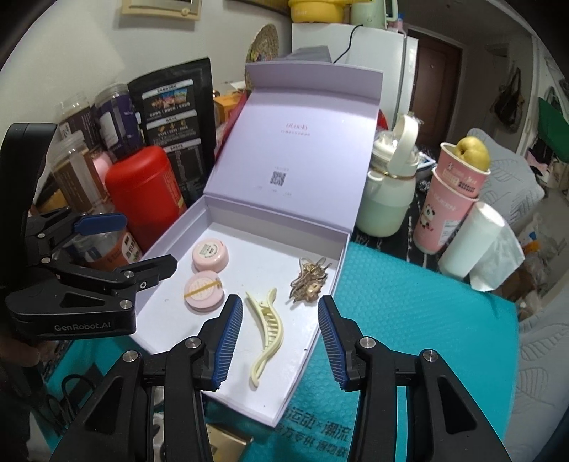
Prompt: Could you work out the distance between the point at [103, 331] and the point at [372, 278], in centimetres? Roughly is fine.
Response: 29 cm

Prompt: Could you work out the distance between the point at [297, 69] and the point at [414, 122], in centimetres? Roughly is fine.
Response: 20 cm

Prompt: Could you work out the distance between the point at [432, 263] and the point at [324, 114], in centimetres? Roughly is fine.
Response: 30 cm

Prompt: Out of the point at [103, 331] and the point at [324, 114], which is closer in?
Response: the point at [103, 331]

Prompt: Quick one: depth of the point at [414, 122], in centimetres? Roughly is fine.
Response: 21 cm

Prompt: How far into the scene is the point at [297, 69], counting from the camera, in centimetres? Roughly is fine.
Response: 27 cm

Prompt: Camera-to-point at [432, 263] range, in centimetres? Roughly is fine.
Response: 30 cm

